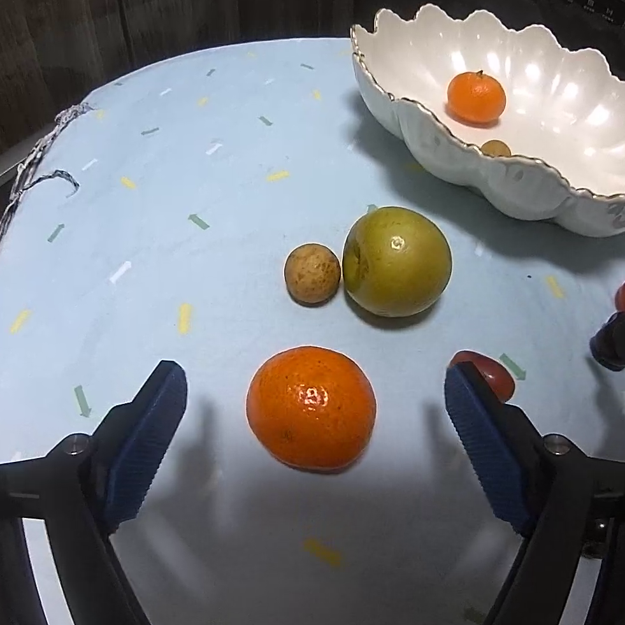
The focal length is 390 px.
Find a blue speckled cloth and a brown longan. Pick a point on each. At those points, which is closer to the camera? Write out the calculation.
Blue speckled cloth: at (167, 211), depth ≈ 21.7 cm
Brown longan: at (312, 272), depth ≈ 16.9 cm
Depths: 16.9 < 21.7
Closer to the camera: brown longan
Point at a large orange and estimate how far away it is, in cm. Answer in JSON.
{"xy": [312, 408], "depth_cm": 11.3}
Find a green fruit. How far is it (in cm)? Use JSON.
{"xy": [397, 262], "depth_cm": 14.7}
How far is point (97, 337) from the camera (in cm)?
16.3
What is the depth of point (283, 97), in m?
0.305
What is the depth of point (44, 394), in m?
0.142
